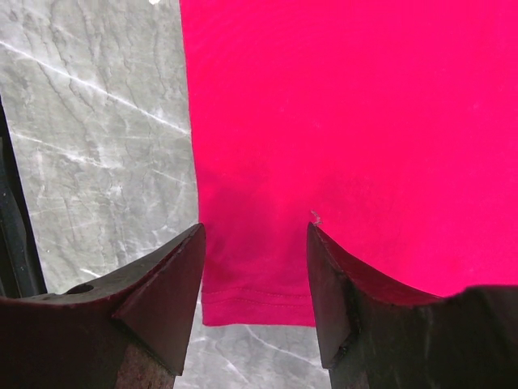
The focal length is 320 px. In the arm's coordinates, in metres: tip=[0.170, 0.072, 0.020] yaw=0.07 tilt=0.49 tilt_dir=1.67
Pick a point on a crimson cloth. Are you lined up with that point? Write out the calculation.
Crimson cloth: pixel (360, 117)
Where the gripper would land: (255, 219)
Offset right in the image: about 0.048 m
Offset up in the image: about 0.051 m
Image right, in the arm's axes = (cos(yaw), sin(yaw)) = (cos(0.07), sin(0.07)) = (0.998, 0.070)
Image up, in the arm's axes = (-sin(yaw), cos(yaw)) = (-0.070, 0.998)
Move = offset right * image right + offset up * image up = 0.048 * (0.998, 0.070) + 0.051 * (-0.070, 0.998) = (0.044, 0.054) m
New position = tip + move = (0.170, 0.072) + (0.044, 0.054) = (0.214, 0.126) m
Distance to move = sqrt(0.044^2 + 0.054^2) = 0.070 m
Lined up (within 0.02 m)? 0.070 >= 0.02, so no
